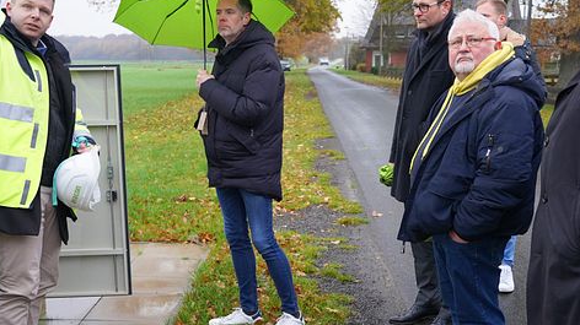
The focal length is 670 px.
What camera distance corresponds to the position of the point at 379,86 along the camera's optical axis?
136ft

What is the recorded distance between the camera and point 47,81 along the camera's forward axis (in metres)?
3.06

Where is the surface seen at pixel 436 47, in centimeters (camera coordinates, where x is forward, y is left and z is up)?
(410, -89, 70)

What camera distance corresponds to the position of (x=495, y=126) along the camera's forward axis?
3085 mm

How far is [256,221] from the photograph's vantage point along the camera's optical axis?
4.13m

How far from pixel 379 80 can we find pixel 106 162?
49542 millimetres

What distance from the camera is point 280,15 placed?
4610 millimetres

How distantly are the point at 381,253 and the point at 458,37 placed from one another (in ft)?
10.9

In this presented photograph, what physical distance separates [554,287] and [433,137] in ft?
4.18

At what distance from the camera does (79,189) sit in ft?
10.2

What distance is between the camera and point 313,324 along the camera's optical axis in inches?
180

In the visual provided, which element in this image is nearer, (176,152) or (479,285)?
(479,285)

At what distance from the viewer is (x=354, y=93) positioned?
1297 inches

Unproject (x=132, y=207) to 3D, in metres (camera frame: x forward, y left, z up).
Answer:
(7.98, 1.89, -0.54)

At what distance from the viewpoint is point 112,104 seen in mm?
4015

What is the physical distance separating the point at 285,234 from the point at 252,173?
2926 mm

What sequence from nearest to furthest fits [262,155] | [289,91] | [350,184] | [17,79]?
[17,79]
[262,155]
[350,184]
[289,91]

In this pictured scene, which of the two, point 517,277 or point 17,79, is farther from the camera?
point 517,277

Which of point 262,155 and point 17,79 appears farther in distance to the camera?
point 262,155

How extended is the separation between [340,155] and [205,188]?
379cm

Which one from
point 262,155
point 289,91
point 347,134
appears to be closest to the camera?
point 262,155

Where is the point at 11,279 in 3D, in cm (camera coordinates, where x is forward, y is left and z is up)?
(302, 127, -53)

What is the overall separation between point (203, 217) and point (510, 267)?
3426 mm
